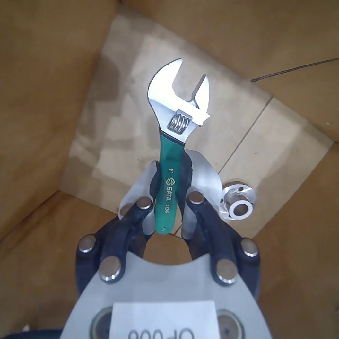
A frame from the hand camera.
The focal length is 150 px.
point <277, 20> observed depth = 2.6 in
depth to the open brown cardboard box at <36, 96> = 4.1 in
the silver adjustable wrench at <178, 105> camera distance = 3.9 in
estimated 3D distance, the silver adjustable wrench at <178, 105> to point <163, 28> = 3.7 in
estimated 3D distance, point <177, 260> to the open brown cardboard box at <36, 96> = 9.0 in
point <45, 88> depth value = 4.3 in
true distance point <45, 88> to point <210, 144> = 6.3 in
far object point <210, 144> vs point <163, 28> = point <210, 144>
